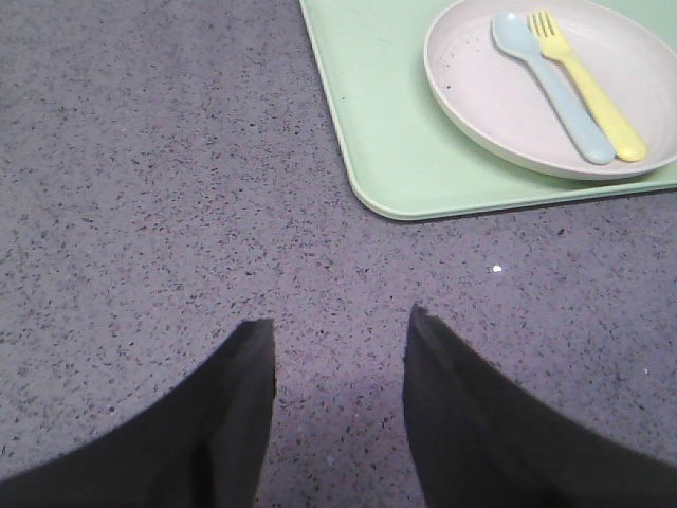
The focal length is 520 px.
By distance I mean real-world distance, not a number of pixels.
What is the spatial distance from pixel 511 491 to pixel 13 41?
0.45 meters

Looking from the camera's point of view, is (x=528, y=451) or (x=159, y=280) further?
(x=159, y=280)

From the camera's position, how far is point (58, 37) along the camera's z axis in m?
0.39

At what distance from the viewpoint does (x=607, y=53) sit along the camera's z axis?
416 mm

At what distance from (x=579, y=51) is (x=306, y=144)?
9.55 inches

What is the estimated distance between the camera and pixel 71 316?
0.883 feet

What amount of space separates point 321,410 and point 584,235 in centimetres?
19.6

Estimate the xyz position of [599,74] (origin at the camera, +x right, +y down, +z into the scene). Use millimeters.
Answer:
(203, -122, 409)

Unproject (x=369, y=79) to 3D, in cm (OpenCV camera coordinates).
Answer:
(2.3, -11.4, 39.4)

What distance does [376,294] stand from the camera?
290 mm

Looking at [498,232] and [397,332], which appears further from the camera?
[498,232]

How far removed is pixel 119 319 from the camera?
0.27 metres

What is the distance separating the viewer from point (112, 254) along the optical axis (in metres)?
0.29

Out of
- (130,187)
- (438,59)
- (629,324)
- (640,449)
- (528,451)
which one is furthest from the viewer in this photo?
(438,59)

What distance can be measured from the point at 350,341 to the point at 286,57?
0.776 feet

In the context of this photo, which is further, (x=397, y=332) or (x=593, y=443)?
(x=397, y=332)

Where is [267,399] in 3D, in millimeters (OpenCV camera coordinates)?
(-15, 35, 108)

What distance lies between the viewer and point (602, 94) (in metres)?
0.39

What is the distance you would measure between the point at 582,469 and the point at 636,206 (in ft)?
1.08

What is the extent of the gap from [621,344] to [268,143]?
0.799ft

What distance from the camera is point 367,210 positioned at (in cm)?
32.4

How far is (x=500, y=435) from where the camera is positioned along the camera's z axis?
0.07 metres

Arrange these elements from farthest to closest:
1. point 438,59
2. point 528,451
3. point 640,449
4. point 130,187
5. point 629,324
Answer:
point 438,59, point 130,187, point 629,324, point 640,449, point 528,451
